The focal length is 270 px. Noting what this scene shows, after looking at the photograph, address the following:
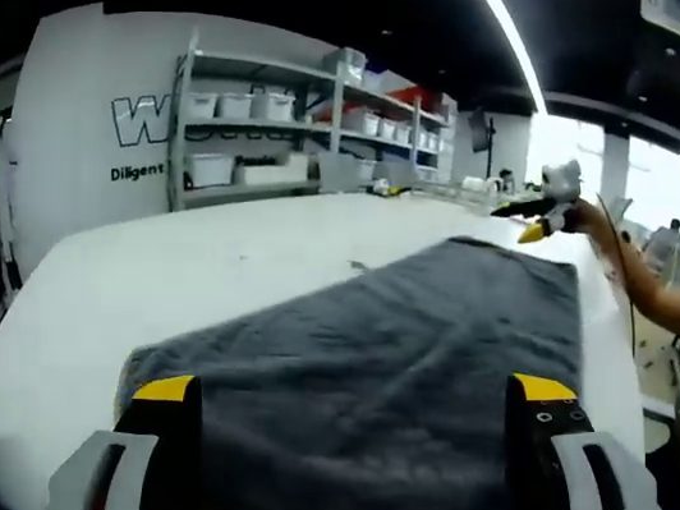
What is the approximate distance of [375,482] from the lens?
0.371 ft

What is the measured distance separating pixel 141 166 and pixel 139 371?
248.1cm

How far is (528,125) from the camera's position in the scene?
13.544 feet

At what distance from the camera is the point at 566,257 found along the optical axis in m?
0.569

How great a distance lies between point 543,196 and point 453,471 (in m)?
0.486

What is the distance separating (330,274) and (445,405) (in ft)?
0.860

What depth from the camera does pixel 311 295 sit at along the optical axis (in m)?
0.324

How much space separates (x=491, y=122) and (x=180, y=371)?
2.517 metres

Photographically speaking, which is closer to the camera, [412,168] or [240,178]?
[240,178]

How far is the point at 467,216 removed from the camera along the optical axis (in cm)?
100.1

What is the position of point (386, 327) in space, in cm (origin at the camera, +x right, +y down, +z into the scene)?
(4.7, 7.3, 26.4)

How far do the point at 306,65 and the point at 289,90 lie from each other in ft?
1.393

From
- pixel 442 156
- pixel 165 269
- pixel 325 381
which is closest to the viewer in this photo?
pixel 325 381

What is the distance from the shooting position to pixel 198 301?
29.8 centimetres

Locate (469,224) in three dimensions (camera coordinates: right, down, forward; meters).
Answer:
(0.445, -0.108, 0.855)

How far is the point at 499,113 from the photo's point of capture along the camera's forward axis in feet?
15.073

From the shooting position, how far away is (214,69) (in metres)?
1.816

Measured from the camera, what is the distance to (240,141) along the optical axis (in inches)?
97.61

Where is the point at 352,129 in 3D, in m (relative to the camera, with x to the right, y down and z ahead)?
(0.132, -1.483, 2.975)

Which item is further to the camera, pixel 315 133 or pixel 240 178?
pixel 315 133

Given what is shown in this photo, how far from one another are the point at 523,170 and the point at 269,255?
5826mm

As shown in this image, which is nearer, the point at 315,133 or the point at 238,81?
the point at 238,81

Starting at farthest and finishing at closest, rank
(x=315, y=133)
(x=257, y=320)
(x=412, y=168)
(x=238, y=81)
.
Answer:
(x=412, y=168)
(x=315, y=133)
(x=238, y=81)
(x=257, y=320)
